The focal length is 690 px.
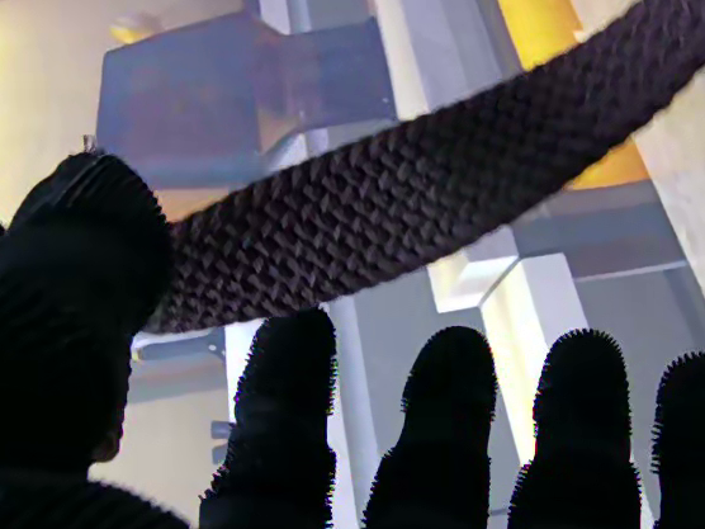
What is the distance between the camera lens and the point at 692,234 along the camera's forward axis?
1.513 feet

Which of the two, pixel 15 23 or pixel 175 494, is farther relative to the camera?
pixel 15 23

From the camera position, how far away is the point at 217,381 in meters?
0.477

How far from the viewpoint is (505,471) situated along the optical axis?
42.9 cm

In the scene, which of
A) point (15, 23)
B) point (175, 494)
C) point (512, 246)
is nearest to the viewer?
point (175, 494)

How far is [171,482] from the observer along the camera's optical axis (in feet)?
1.473

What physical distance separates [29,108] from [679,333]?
564mm

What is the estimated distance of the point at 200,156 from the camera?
22.32 inches

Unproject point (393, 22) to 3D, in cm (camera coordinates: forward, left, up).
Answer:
(61.3, -3.8, 21.8)

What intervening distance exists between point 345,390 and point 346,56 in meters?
0.296

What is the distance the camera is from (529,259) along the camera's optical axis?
496mm

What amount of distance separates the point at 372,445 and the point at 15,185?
14.36 inches

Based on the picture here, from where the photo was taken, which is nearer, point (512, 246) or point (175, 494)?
point (175, 494)

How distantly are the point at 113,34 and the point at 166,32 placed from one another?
0.052m

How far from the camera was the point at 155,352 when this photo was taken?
1.620ft

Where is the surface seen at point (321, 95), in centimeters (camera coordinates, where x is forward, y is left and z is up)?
(58.2, 2.5, 14.3)

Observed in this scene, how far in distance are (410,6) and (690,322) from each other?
14.27 inches

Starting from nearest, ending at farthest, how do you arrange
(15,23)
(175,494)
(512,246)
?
(175,494) < (512,246) < (15,23)

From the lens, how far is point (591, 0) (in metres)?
0.540

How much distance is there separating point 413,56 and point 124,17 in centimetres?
28.2

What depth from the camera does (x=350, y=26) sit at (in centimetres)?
61.5

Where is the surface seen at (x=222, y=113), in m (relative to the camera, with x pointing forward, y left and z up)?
(0.585, 0.108, 0.128)
